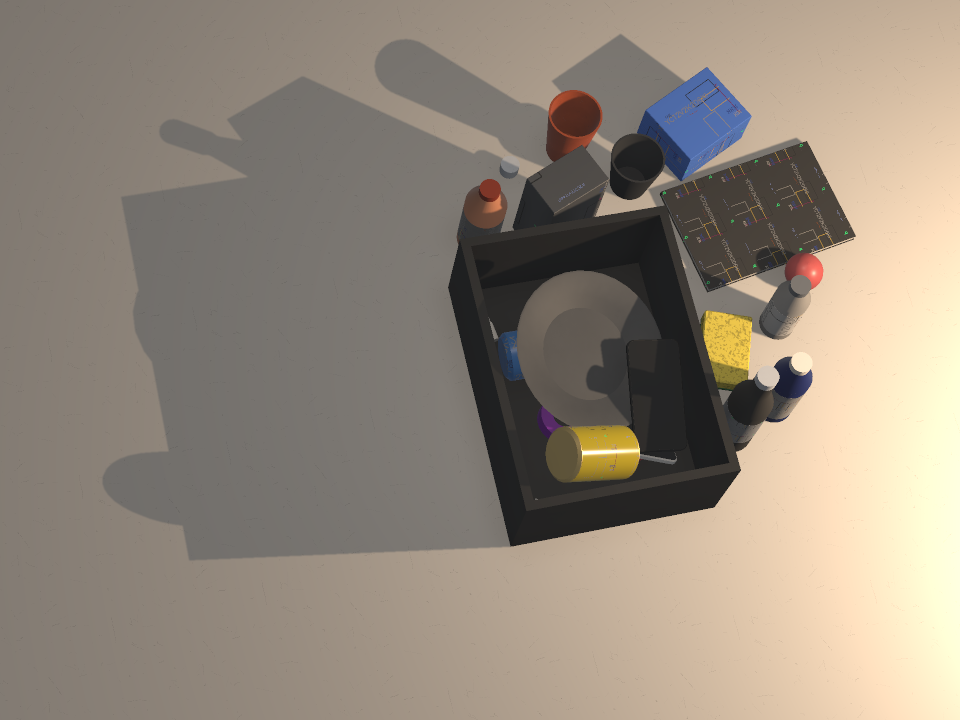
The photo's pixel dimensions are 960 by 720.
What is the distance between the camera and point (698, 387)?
115.68 inches

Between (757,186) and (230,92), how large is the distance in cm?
80.3

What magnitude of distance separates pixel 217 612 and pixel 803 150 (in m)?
1.130

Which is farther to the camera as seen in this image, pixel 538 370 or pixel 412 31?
pixel 412 31

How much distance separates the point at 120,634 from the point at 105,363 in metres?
0.392

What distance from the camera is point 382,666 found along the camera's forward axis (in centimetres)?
287.6

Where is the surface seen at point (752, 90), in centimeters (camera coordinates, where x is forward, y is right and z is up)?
(326.4, 42.0, 41.5)

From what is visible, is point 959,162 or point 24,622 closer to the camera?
point 24,622

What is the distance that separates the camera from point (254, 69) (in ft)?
10.440

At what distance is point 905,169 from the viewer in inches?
127.71

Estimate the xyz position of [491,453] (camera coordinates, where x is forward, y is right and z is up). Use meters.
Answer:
(2.976, 0.016, -0.131)

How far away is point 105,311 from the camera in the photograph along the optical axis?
3.016 m

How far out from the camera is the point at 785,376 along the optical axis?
115.93 inches

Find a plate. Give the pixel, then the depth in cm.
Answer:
(582, 346), 292.6 cm

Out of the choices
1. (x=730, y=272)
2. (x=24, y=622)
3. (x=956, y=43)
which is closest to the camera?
(x=24, y=622)

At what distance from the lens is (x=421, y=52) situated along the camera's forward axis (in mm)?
3224

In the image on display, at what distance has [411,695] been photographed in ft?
9.402

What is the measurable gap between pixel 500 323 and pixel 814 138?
0.587 metres

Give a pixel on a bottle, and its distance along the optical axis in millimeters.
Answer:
(483, 211), 2990 millimeters
